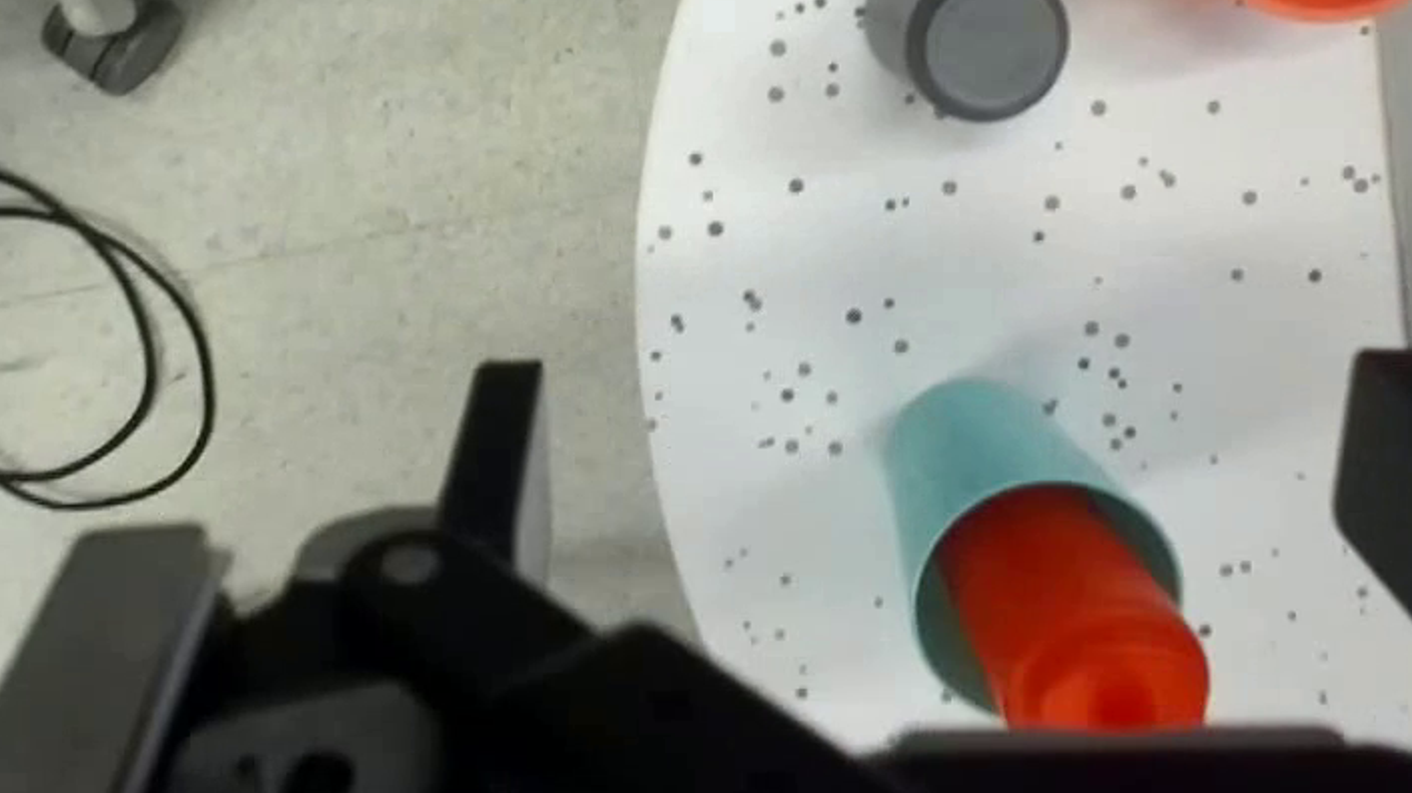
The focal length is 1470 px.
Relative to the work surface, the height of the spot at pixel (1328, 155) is 0.000 metres.
